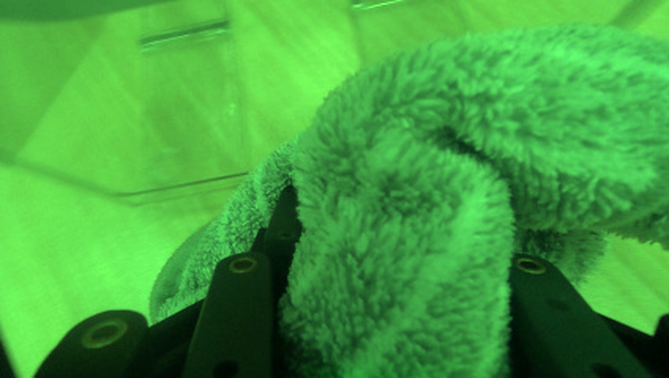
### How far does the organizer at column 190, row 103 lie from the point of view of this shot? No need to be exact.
15 centimeters.

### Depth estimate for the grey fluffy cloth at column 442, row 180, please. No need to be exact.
7 centimeters.

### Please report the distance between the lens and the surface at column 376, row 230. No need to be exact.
7 centimeters.

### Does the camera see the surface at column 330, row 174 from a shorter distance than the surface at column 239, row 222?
Yes.

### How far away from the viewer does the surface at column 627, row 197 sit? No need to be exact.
7 centimeters.

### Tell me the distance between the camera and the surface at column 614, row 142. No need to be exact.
7 centimeters.

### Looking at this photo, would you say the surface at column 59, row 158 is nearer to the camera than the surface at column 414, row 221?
No.

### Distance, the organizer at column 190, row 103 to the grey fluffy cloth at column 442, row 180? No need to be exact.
12 centimeters.

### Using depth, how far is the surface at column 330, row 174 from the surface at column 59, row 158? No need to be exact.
14 centimeters.

